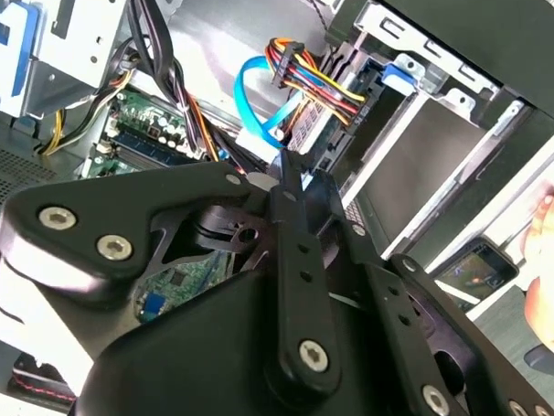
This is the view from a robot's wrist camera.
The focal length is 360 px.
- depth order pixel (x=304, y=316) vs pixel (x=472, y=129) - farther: Pixel (x=472, y=129).
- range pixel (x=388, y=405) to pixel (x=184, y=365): 0.04 m.
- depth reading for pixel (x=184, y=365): 0.06 m.
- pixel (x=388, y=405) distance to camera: 0.07 m.
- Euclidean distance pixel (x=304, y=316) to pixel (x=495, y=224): 0.43 m.
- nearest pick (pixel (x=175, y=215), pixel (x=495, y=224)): Pixel (x=175, y=215).
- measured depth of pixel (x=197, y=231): 0.11 m.
